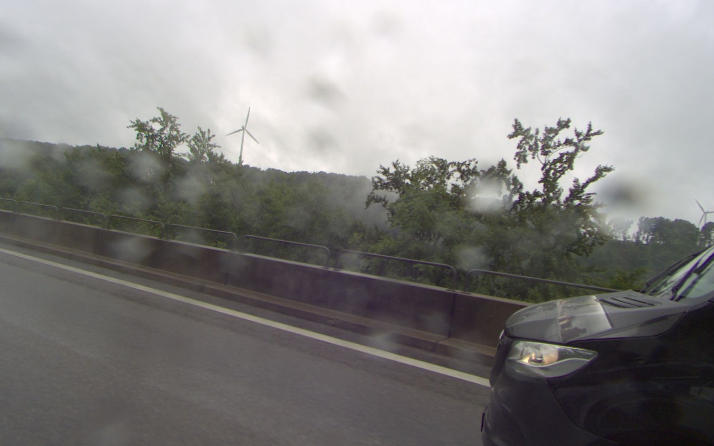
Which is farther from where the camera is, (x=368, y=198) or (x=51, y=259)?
(x=368, y=198)

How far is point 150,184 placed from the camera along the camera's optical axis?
24.4 metres

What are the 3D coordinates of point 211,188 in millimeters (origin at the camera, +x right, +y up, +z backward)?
(-7587, 1731, -23393)

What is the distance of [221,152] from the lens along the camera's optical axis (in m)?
25.7

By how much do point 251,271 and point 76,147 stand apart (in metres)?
22.6

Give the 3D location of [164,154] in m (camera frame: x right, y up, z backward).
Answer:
(-10.35, 3.54, -24.10)

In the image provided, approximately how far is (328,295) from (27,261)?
7324 millimetres

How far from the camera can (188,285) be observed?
935 cm

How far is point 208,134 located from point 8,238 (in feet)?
43.1

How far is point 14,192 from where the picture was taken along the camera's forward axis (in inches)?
1327

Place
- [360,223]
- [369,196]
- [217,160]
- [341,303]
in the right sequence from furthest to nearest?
1. [217,160]
2. [369,196]
3. [360,223]
4. [341,303]

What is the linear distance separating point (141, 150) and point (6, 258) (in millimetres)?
16687

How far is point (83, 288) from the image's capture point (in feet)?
25.7

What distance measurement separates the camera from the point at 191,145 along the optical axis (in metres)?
25.6

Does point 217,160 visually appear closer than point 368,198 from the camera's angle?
No

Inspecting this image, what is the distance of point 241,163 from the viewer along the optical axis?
27.9 metres

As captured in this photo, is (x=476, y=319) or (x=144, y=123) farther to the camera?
(x=144, y=123)

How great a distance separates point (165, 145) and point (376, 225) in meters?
14.7

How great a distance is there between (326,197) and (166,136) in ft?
41.4

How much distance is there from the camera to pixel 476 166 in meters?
18.4

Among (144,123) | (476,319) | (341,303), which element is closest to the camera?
(476,319)

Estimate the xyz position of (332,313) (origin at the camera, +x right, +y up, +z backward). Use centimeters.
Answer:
(-45, -157, -812)

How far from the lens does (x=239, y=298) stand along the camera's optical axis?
8603 millimetres
